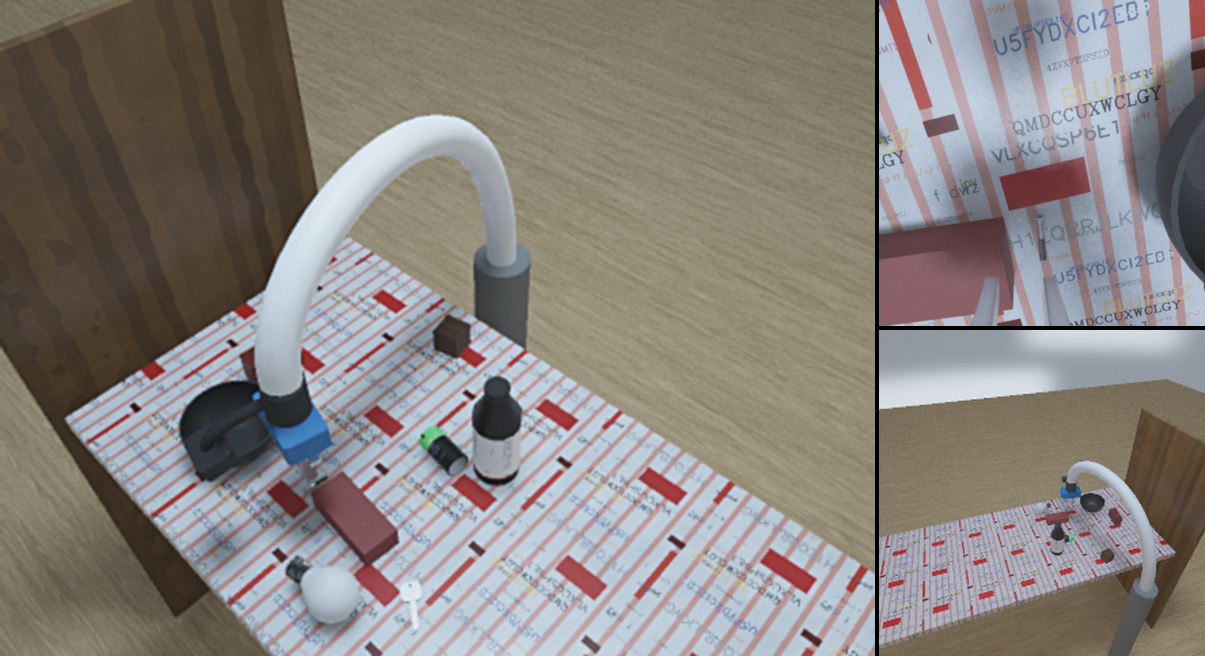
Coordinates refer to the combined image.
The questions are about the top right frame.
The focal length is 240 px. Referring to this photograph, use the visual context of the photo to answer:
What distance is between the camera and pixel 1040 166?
0.519 ft

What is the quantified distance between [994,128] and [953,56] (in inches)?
1.83

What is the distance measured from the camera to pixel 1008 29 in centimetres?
13.5

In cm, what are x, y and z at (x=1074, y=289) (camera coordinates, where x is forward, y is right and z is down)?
(18.7, 2.4, 9.6)

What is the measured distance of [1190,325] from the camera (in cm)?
20.4

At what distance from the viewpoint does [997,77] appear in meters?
0.14

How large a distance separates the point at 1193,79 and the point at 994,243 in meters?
0.15

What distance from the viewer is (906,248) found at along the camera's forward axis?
14.1 centimetres

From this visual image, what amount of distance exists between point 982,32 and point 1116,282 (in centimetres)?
19.3

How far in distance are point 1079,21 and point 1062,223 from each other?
0.409ft

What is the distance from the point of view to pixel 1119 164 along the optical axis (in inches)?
6.38

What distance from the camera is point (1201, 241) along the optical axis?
153mm

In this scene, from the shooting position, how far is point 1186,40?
0.14 meters

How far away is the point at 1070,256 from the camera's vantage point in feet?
0.59

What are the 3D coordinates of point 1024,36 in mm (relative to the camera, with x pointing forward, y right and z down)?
(137, -10, -71)

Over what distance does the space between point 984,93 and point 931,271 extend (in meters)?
0.11

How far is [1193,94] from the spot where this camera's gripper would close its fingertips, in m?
0.15

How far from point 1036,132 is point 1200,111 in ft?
0.27

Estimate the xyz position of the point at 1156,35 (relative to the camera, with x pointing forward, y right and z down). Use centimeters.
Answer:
(14.3, 6.4, -7.2)
